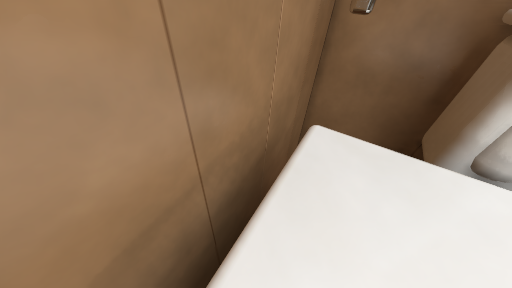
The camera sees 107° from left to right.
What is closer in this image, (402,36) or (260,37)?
(260,37)

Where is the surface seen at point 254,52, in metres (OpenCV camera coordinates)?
(-0.003, -0.182, 0.379)

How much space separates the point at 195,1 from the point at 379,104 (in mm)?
903

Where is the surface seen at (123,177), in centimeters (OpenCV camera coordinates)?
(-15.9, 4.0, 22.9)

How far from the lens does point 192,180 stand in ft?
1.17

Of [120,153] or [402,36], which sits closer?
[120,153]

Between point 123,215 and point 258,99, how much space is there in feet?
1.16

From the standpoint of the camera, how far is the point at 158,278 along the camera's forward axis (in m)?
0.38

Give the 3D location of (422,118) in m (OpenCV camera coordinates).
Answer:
(0.711, -0.109, 0.814)

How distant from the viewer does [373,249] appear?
1.003ft

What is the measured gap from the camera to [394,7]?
67.2 centimetres

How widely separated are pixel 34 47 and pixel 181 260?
456 millimetres

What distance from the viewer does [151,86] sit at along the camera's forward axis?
0.22 meters

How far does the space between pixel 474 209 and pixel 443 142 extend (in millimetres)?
317

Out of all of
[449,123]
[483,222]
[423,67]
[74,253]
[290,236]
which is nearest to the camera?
[74,253]

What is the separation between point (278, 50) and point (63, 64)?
419 mm

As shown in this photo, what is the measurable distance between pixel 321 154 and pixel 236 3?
35.1 centimetres

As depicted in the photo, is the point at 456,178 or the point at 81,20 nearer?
the point at 81,20

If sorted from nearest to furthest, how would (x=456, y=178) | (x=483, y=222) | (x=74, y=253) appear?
(x=74, y=253), (x=483, y=222), (x=456, y=178)

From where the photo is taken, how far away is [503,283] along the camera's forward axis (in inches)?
10.99

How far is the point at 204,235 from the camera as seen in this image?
0.50 metres

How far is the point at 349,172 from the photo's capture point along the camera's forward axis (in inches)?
16.75

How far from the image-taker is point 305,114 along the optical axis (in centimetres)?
109.2
